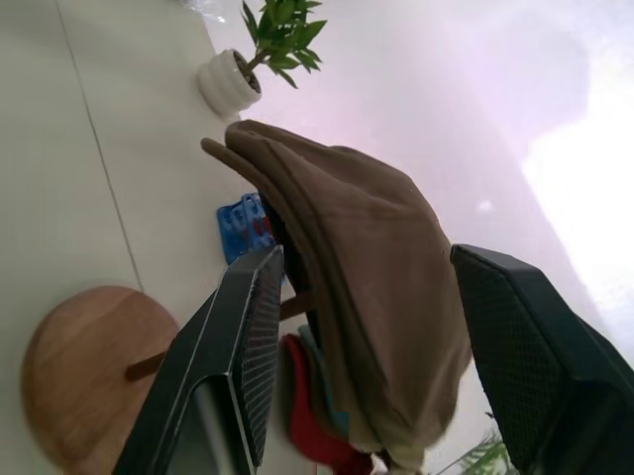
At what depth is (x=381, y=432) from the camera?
0.143 metres

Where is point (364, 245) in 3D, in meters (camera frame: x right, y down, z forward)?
(0.020, 0.003, 0.158)

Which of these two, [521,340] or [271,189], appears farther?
[271,189]

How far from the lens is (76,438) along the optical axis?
234mm

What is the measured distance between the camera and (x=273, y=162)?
156 millimetres

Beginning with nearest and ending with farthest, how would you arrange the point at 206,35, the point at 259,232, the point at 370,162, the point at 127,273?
1. the point at 370,162
2. the point at 127,273
3. the point at 259,232
4. the point at 206,35

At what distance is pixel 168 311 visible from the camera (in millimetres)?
372

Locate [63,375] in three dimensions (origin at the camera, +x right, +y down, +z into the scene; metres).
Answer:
(-0.158, 0.087, 0.244)

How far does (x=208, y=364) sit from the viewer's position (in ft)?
0.199

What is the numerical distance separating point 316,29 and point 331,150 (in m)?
0.515

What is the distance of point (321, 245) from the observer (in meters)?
0.151

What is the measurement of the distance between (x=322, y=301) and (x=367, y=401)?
4.0 centimetres

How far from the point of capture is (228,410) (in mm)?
63

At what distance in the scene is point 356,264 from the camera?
152 mm

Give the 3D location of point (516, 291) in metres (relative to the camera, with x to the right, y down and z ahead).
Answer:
(0.037, 0.010, 0.072)

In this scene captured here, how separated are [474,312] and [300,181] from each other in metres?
0.086

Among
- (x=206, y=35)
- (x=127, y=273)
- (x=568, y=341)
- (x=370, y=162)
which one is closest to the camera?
(x=568, y=341)

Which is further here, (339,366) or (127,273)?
(127,273)

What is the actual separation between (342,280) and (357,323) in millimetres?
17

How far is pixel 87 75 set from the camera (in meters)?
0.422

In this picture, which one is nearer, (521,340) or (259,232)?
(521,340)

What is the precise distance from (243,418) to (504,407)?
5.0cm

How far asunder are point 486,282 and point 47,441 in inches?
10.22
